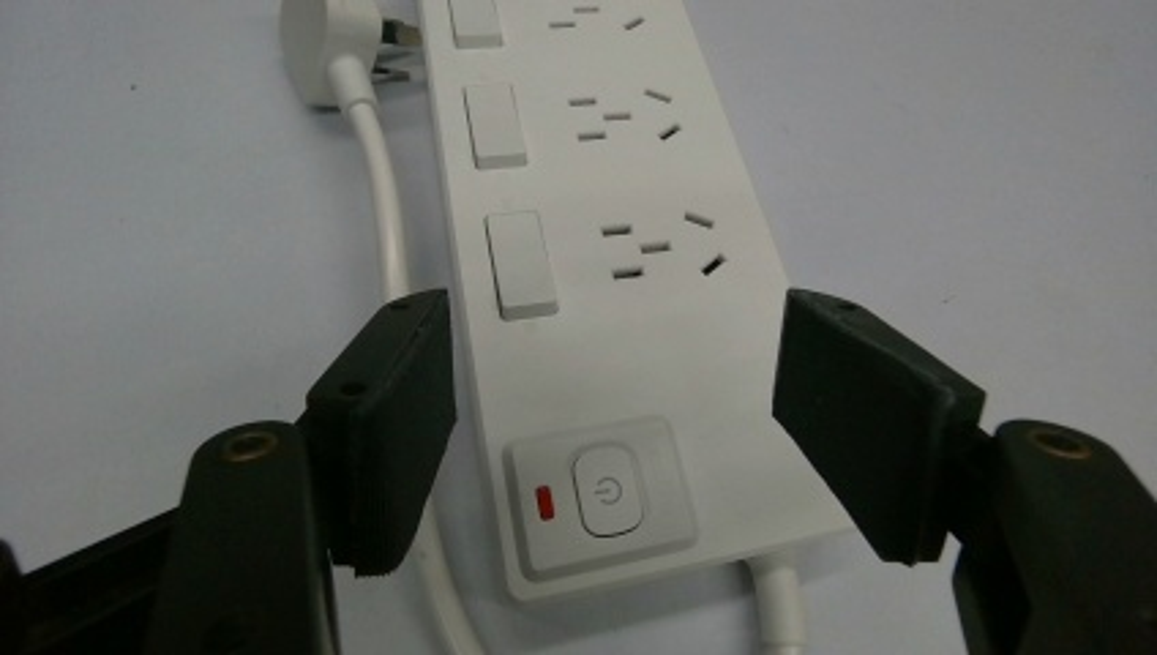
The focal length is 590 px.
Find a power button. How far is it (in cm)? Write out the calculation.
Location: (609, 492)
Opposite edges: (600, 445), (616, 536)
Span in the image = sqrt((616 - 600)**2 + (536 - 445)**2) = 92 px
True span ~ 1.9 cm
Distance from the camera = focal length * true span / span in the image = 590 * 1.9 / 92 = 12.2 cm
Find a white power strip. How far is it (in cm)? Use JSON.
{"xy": [620, 293], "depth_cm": 14.7}
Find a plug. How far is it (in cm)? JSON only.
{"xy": [328, 53], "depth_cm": 16.5}
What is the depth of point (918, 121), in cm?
21.8
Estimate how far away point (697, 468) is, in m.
0.13
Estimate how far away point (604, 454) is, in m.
0.13
